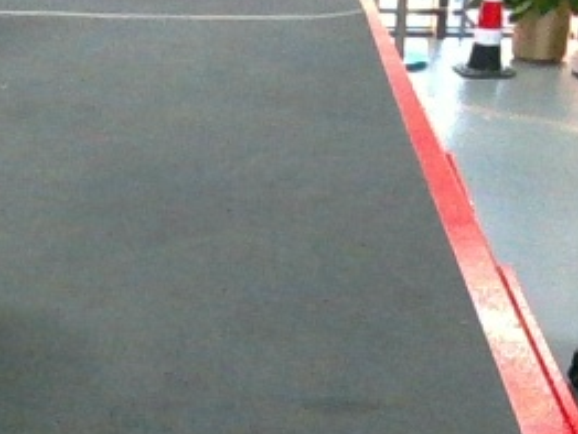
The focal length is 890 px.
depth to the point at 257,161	0.891 m
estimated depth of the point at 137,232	0.723 m
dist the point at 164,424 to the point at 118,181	0.397 m
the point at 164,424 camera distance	0.475 m
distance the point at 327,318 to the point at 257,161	0.327 m
